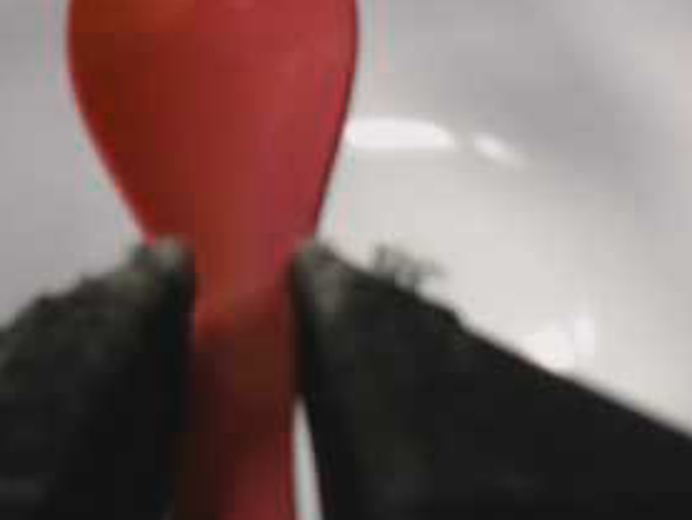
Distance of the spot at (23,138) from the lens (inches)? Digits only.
9.8
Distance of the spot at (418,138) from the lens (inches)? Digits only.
10.3
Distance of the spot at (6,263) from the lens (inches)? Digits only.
10.0
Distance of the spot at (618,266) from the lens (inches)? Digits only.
9.8
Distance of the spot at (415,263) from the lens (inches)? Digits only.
10.3
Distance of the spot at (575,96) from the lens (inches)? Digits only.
9.5
